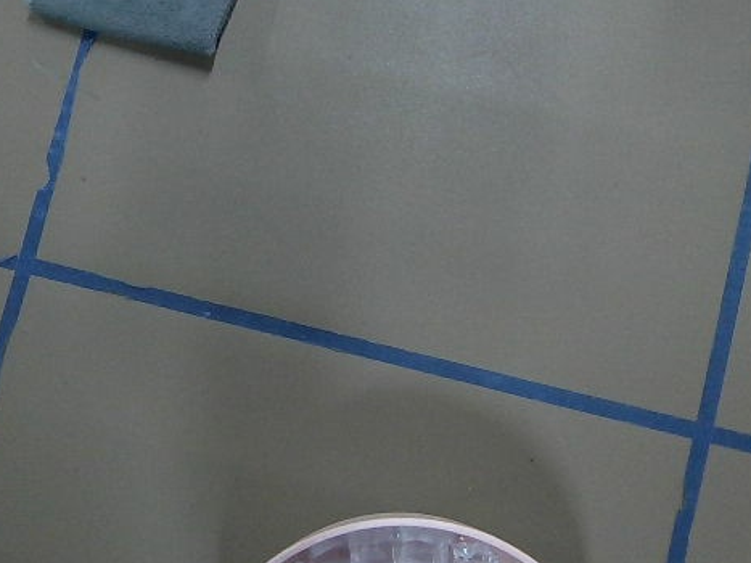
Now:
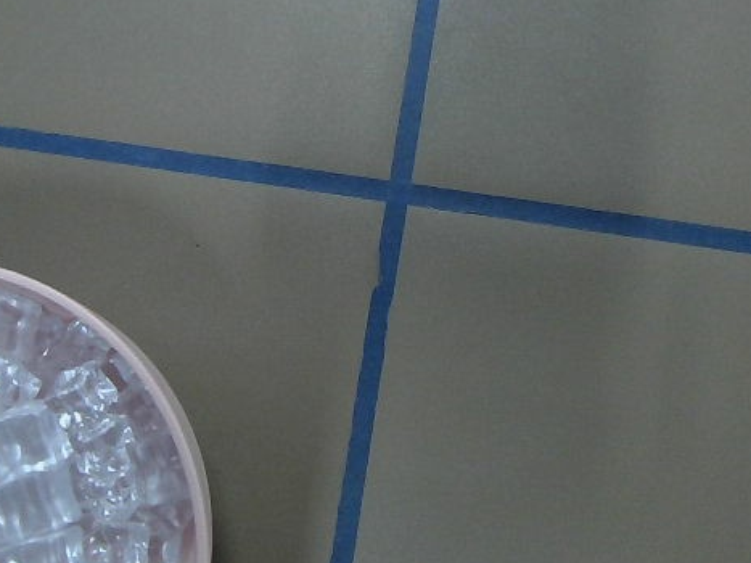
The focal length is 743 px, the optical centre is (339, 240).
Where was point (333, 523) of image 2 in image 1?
out of view
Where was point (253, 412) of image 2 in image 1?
out of view
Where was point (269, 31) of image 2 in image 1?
[602, 284]
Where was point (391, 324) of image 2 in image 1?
[691, 541]
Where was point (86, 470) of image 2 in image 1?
out of view
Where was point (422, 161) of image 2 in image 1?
[724, 407]
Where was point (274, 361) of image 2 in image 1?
out of view
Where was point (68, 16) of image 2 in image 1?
[431, 253]
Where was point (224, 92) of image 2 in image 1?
[561, 332]
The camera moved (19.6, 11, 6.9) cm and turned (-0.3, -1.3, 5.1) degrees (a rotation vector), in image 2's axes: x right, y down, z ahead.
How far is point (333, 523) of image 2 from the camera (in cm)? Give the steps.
In image 1: out of view, so can't triangulate
Depth by eye ≈ 33.7 cm
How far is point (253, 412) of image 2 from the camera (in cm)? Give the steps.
In image 1: out of view, so can't triangulate
Depth by eye ≈ 34.3 cm
